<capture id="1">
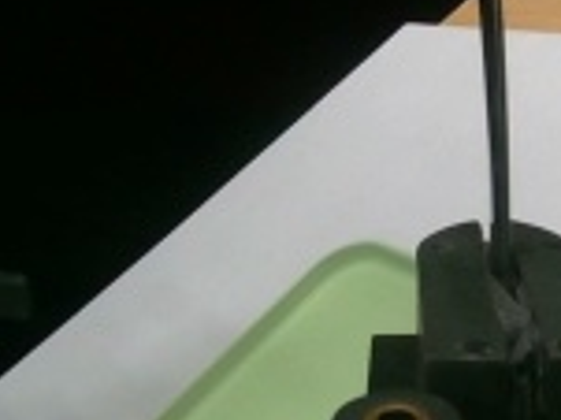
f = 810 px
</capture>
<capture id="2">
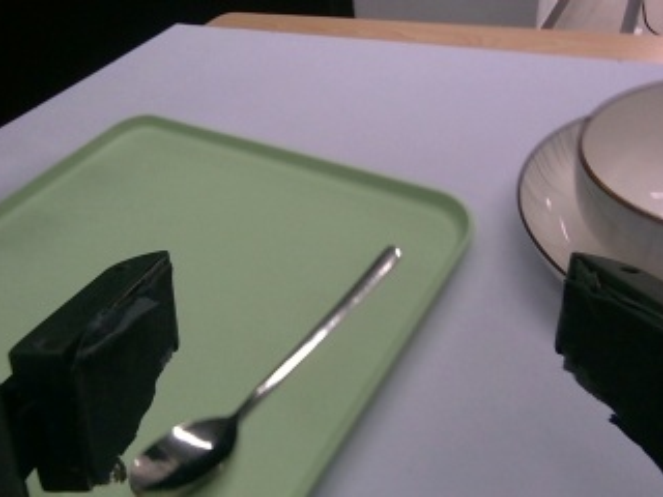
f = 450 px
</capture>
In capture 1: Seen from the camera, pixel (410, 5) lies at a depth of 141.3 centimeters.
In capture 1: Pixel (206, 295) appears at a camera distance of 55.9 centimeters.
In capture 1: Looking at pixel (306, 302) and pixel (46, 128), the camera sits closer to pixel (306, 302).
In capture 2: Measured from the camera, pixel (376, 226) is 30.3 centimeters away.
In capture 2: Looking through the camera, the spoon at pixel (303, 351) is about 24.8 centimeters away.
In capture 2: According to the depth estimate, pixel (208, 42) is 59.9 centimeters from the camera.
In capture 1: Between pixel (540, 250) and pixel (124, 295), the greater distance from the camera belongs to pixel (124, 295).
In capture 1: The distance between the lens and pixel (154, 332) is 55.9 centimeters.
